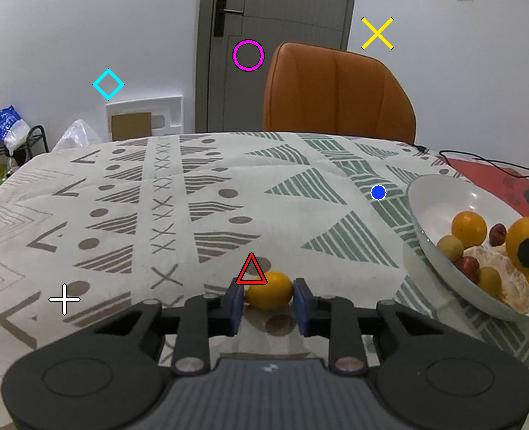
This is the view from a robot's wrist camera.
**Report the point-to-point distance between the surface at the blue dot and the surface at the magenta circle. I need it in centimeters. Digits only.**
139.2

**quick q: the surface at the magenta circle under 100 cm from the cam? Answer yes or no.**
no

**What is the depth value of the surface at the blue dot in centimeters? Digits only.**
28.6

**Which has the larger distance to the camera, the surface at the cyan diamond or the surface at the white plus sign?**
surface at the cyan diamond

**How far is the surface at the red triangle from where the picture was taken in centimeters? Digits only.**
18.3

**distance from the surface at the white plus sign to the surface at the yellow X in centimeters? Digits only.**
159.6

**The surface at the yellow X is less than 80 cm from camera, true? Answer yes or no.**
no

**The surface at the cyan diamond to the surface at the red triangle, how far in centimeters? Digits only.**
157.0

